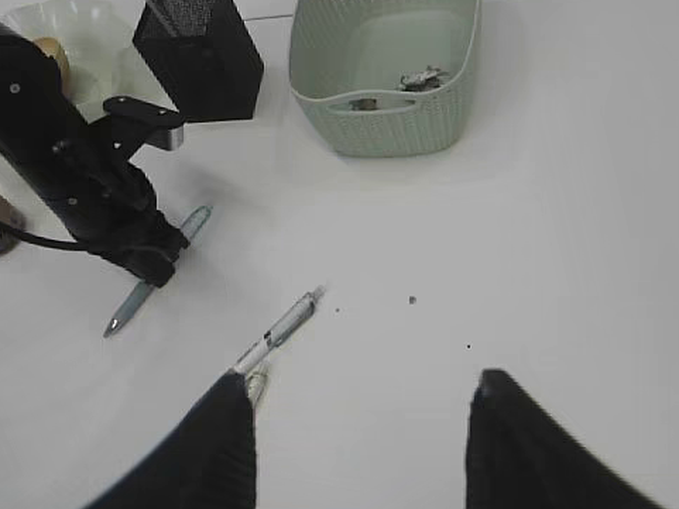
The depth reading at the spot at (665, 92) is 57 centimeters.
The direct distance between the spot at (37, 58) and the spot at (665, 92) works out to 48 centimeters.
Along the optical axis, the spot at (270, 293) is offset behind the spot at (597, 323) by 8 centimeters.
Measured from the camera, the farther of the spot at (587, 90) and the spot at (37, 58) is the spot at (587, 90).
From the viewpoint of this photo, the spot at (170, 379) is 56 centimeters away.
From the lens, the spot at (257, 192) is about 63 centimeters away.
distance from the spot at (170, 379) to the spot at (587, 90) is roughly 43 centimeters
